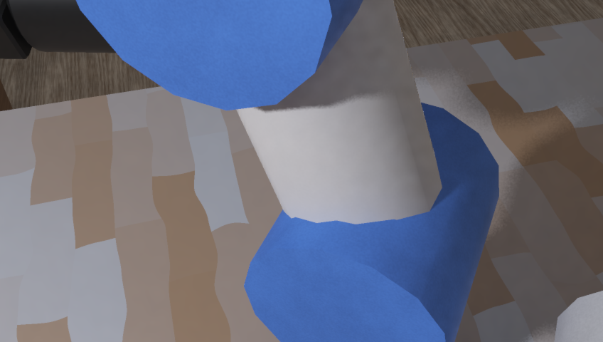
Operator: For this image, determine the depth of the surface at (286, 339). Give it in metres. Format: JSON
Robot: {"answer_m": 0.258}
Operator: Quick one: depth of the surface at (279, 328) in metres? Format: JSON
Robot: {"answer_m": 0.254}
Operator: Which is closest to the camera between the surface at (43, 147) and the surface at (263, 308)? Format: JSON
Robot: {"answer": "surface at (263, 308)"}
Operator: What distance separates the surface at (370, 128) from the camera in metres? Format: JSON
Robot: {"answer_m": 0.197}
Operator: The surface at (310, 123) — depth in metres? Format: JSON
Robot: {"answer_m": 0.192}
Operator: What's the straight distance from the surface at (263, 308) over to the surface at (321, 332) in metres? Format: JSON
Robot: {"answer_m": 0.024}
Operator: Let me know the depth of the surface at (321, 332). Give it in metres. Format: JSON
Robot: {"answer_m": 0.243}
Operator: How far does the surface at (310, 123) sit from the surface at (43, 147) in metres? Format: JSON
Robot: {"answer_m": 0.399}
